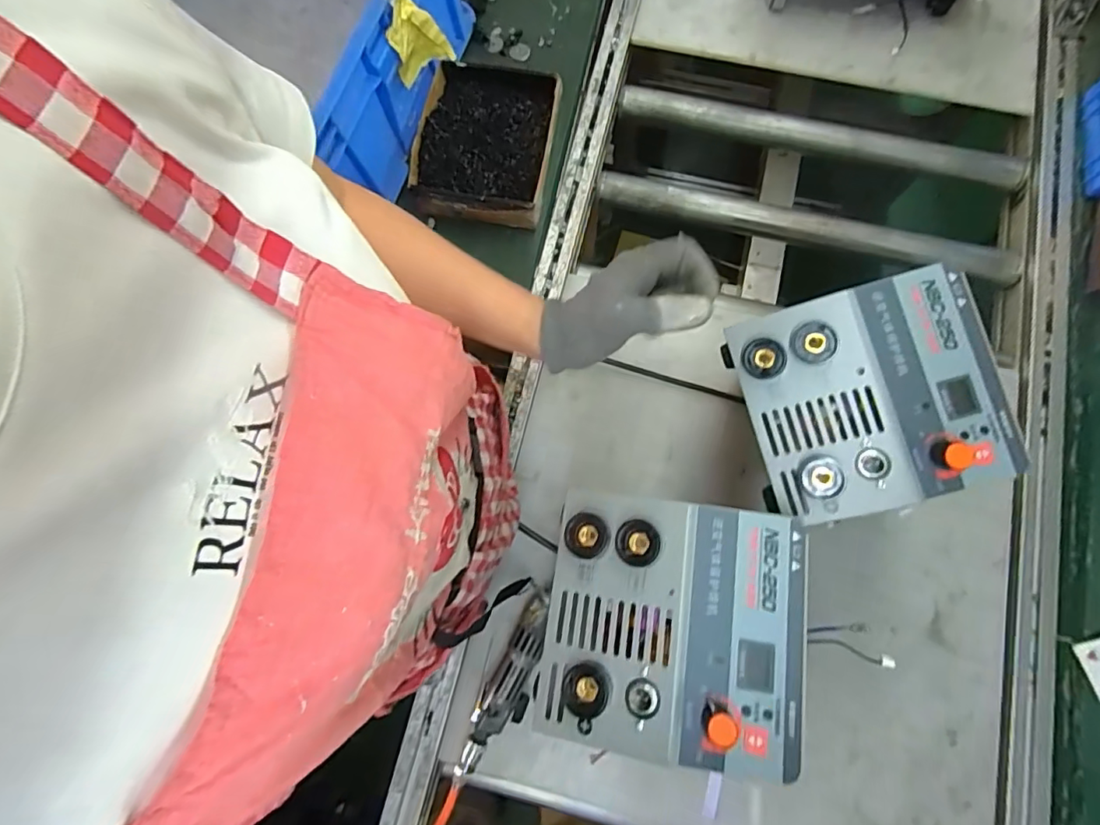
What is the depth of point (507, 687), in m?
0.567
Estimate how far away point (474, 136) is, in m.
0.696
